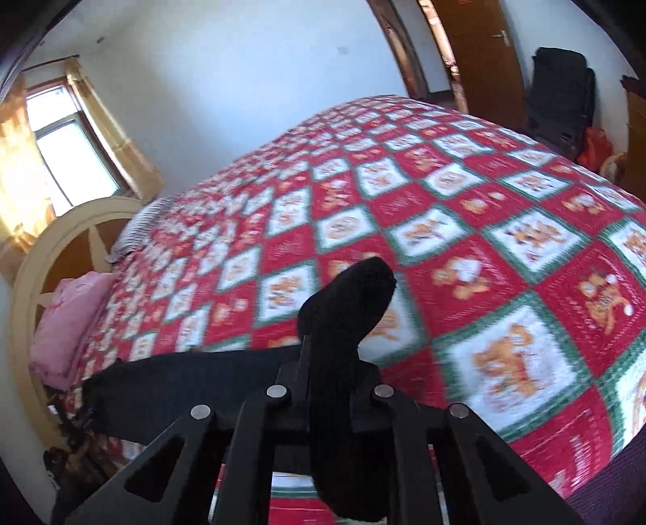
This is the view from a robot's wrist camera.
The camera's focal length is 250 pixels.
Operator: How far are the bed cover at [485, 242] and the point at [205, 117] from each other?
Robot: 100.2 inches.
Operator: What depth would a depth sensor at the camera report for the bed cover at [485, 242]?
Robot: 8.4 inches.
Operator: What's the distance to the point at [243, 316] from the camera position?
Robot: 12.9 inches.
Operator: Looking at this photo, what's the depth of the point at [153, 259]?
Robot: 29.0 inches.
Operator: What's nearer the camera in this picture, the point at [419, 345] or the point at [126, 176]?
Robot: The point at [419, 345].
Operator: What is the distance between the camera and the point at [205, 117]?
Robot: 71.0 inches.
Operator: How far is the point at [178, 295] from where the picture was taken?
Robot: 18.8 inches.
